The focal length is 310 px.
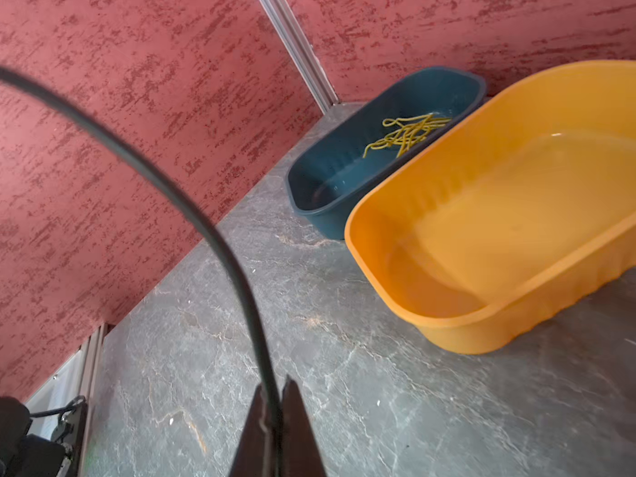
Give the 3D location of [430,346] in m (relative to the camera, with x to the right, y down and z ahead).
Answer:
(0.089, 0.083, 0.273)

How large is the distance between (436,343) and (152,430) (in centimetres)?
35.4

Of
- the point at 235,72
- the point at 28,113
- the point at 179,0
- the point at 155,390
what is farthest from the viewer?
the point at 235,72

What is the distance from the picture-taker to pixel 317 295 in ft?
1.220

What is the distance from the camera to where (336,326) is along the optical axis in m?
0.331

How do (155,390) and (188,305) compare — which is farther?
(188,305)

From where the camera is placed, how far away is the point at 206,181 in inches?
26.58

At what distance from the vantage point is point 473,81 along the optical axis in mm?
360

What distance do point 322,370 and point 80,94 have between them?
609 mm

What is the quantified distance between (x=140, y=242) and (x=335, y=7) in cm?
58.9

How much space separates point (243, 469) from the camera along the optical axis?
0.063 m

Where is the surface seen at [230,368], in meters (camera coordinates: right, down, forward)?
(-0.109, 0.148, 0.368)

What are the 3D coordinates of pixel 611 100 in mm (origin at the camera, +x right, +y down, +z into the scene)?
(232, -105, 284)

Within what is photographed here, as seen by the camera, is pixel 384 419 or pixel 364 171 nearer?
pixel 384 419

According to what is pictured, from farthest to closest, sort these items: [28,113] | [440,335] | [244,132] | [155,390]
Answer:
1. [244,132]
2. [28,113]
3. [155,390]
4. [440,335]

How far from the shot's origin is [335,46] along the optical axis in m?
0.614

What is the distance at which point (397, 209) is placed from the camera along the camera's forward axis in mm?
341

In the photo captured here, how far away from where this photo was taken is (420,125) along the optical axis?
43.3 centimetres

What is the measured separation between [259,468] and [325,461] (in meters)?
0.228

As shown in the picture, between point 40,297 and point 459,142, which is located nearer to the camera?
point 459,142

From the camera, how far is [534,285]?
0.652 feet

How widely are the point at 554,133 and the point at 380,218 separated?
0.173 m

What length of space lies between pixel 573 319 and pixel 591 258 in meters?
0.056
